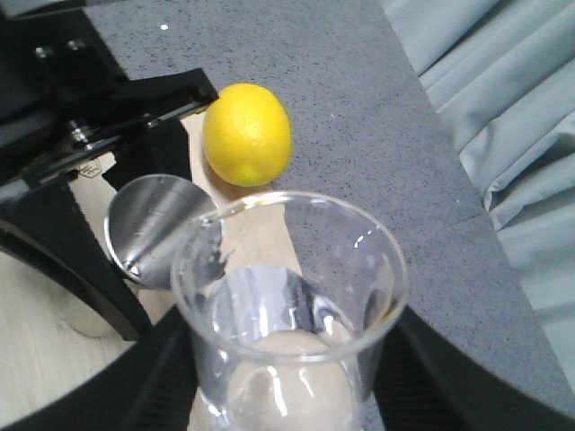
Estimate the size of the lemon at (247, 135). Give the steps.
Physical size ≈ 7.7 cm
Opposite edges: (247, 83), (247, 187)
Size in pixels = 187 - 83 = 104 px
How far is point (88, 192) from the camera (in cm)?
28.1
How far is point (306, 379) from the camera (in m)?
0.093
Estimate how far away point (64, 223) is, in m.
0.151
